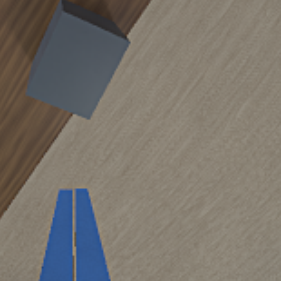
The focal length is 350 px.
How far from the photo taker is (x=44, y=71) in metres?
0.185

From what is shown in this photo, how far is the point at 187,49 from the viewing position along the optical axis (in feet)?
3.909

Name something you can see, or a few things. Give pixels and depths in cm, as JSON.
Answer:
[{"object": "block", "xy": [77, 60], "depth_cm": 18.7}]

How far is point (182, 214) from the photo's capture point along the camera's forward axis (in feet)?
5.197

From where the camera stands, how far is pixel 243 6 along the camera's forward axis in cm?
115.5

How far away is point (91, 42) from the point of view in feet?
0.601

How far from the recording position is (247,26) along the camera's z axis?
1195 mm
